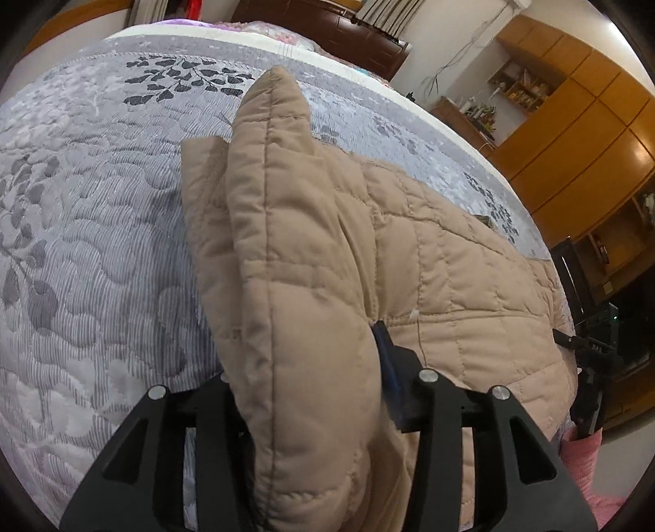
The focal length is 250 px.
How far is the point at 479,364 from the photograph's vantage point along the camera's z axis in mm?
129

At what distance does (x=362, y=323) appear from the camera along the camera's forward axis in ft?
0.271

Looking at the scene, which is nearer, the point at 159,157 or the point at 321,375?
the point at 321,375

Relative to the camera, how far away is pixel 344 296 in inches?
3.10

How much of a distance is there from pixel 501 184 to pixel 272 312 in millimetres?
843

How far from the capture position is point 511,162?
158.2 centimetres

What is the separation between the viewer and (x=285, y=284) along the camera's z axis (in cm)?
6.9

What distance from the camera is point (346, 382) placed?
0.066 m

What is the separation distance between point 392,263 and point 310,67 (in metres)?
0.430

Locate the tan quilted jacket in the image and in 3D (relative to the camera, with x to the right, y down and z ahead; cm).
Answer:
(430, 266), at (6.2, -0.2, 14.7)

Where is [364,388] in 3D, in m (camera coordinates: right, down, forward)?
(0.011, 0.037, 0.071)

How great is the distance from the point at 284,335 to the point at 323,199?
0.161ft

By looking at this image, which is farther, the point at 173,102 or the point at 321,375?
the point at 173,102

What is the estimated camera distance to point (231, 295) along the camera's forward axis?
0.251 feet

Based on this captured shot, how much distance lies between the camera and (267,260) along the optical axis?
0.227 ft

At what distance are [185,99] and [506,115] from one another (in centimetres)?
345.0

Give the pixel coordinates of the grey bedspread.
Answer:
[102, 246]

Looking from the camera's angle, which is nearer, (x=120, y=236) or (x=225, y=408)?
(x=225, y=408)

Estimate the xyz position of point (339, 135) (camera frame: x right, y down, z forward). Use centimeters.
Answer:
(1.0, -14.2, 23.8)
